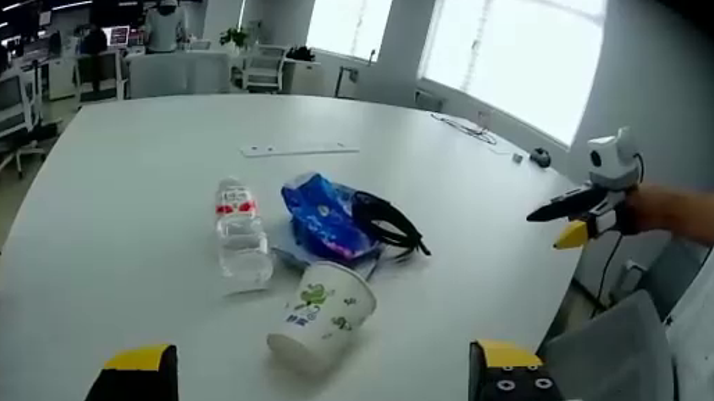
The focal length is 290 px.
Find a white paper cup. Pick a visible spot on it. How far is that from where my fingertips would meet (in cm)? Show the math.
Where the fingertips would meet: pixel (317, 331), depth ≈ 12.4 cm
White paper cup: pixel (332, 304), depth ≈ 22.5 cm
Ahead = object depth - fingertip depth = 22.5 - 12.4 = 10.1 cm
Right of the fingertips ≈ 1.0 cm
Down from the fingertips ≈ 1.7 cm
Straight-line distance = √(ahead² + right² + down²) = √(10.1² + 1.0² + 1.7²) = 10.3 cm
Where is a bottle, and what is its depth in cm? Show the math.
Pixel: (242, 243)
Edge pixels: (217, 239), (263, 229)
Apparent size = √((263 - 217)² + (239 - 229)²) = 47 px
True size ≈ 5.0 cm
Distance from the camera = focal length × true size / apparent size = 290 × 5.0 / 47 = 30.9 cm
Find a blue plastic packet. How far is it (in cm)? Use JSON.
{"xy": [320, 204], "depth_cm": 39.0}
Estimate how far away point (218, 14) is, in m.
4.418
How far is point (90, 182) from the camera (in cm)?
38.0
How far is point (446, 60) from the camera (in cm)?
243.4
